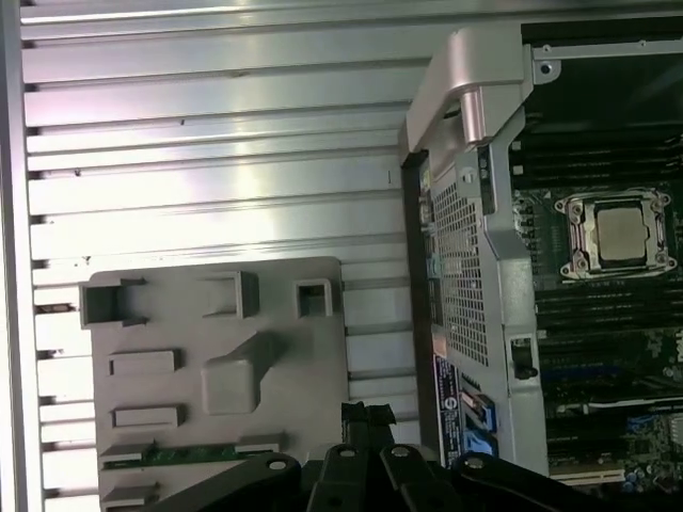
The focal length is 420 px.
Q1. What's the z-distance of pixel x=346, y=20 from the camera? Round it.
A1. 0.38 m

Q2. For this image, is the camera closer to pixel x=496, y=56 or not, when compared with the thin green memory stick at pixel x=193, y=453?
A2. Yes

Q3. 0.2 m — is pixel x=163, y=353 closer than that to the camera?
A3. No

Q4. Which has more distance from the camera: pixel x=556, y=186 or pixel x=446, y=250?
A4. Pixel x=556, y=186

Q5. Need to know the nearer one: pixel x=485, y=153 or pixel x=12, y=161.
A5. Pixel x=485, y=153

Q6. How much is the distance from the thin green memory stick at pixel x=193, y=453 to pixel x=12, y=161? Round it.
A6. 0.30 m

